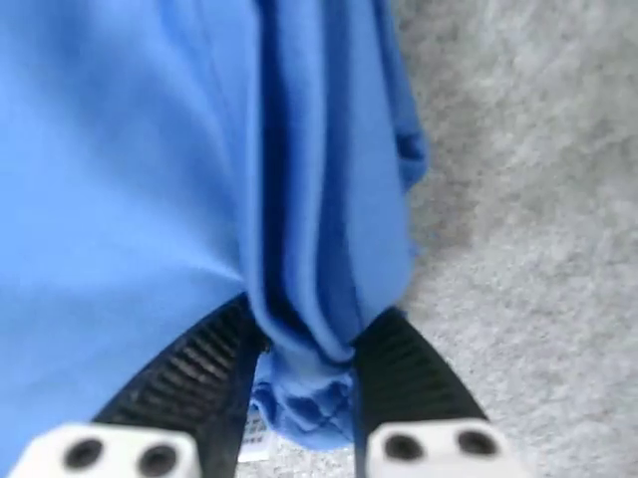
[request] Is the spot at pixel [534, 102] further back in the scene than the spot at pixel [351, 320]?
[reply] no
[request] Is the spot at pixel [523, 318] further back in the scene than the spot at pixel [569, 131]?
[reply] yes
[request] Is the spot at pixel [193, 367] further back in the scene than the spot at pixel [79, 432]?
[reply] yes
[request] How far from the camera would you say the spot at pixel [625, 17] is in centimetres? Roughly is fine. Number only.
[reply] 8
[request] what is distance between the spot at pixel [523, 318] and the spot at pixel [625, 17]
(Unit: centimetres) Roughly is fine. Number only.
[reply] 7
